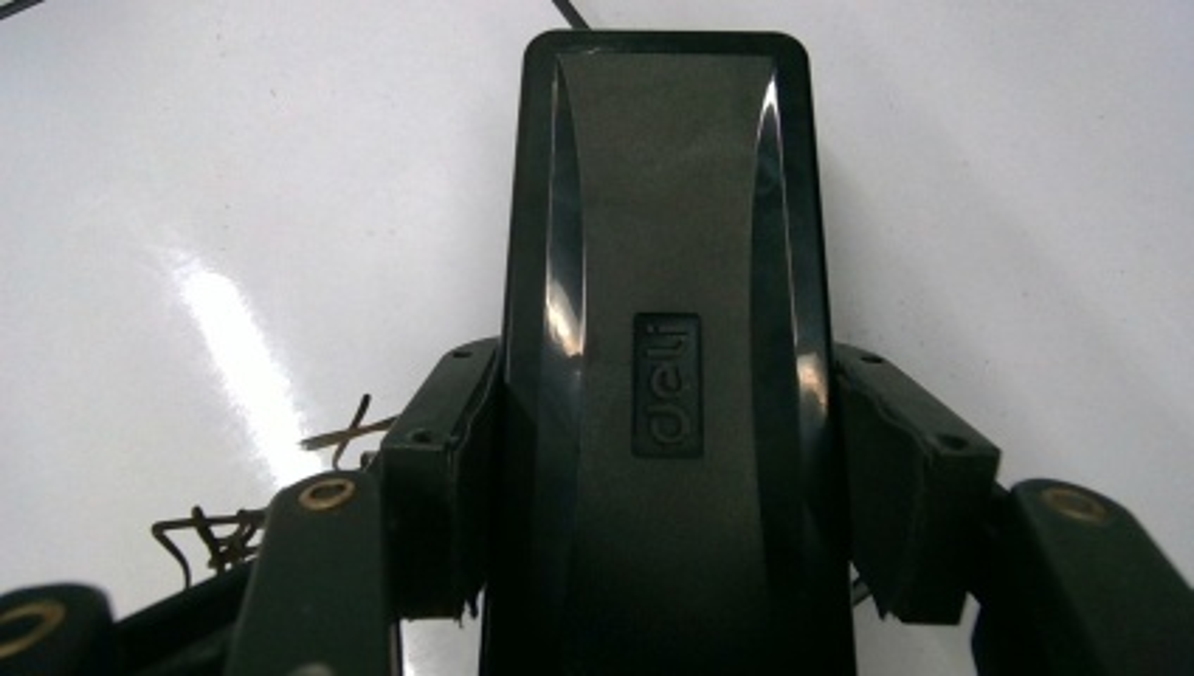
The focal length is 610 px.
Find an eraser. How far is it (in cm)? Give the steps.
Pixel: (663, 367)
Edges: (502, 352), (829, 352)
Size in pixels = 829 - 502 = 327 px
Physical size ~ 4.2 cm
Distance = focal length * physical size / size in pixels = 610 * 4.2 / 327 = 7.8 cm
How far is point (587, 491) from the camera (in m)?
0.074
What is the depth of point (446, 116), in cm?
13.4
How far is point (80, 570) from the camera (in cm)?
11.0
